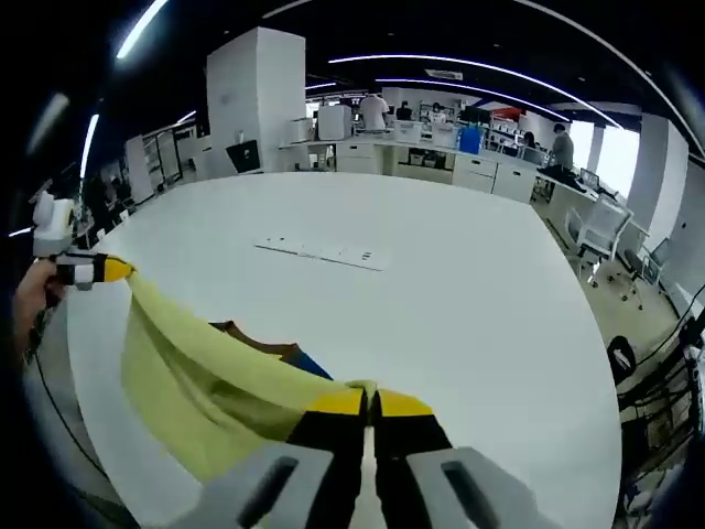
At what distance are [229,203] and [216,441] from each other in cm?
82.3

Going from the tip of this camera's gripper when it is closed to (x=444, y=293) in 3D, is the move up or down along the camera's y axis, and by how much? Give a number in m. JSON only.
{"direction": "up", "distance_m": 0.034}

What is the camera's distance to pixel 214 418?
0.18 meters

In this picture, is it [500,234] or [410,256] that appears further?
[500,234]

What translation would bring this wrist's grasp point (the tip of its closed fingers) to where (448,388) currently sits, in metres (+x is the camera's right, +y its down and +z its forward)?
(0.085, 0.068, 0.104)

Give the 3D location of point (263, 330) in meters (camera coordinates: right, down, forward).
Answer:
(-0.142, 0.070, 0.300)

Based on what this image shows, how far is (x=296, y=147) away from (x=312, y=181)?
93.58 inches

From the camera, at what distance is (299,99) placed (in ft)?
7.96

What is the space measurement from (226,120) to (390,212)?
3022 mm

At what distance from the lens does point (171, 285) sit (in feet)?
1.23

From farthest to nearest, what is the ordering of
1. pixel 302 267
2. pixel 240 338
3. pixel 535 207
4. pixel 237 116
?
pixel 535 207, pixel 237 116, pixel 302 267, pixel 240 338

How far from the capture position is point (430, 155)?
13.756 feet

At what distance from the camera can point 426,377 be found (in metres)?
0.25

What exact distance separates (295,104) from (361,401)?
139.18 inches

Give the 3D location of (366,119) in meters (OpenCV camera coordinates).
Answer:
(0.029, -2.849, 3.390)

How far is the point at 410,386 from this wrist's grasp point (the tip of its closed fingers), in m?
0.13

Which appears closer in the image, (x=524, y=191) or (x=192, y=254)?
(x=192, y=254)

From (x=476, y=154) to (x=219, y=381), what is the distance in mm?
2383

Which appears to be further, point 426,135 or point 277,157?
point 277,157

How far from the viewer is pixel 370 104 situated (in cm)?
319.0

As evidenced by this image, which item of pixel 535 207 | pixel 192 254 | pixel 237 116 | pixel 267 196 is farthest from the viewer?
pixel 535 207

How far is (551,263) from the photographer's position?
419 millimetres

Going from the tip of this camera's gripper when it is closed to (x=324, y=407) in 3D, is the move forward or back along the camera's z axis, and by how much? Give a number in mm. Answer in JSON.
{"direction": "back", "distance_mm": 40}

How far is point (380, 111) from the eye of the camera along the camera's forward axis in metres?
3.29

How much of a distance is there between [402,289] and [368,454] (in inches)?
9.81

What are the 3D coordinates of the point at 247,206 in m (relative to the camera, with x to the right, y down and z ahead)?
(-0.396, -0.249, 0.683)

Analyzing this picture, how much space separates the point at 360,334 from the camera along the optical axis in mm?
297
